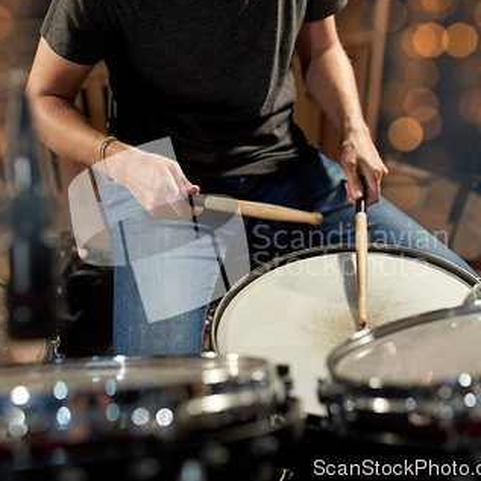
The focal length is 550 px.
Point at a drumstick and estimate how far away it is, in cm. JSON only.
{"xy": [361, 260], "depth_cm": 71.7}
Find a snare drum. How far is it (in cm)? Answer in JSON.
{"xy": [326, 305], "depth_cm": 69.9}
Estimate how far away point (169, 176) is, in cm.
74.5
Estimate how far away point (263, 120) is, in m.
0.954
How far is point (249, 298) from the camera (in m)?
0.693
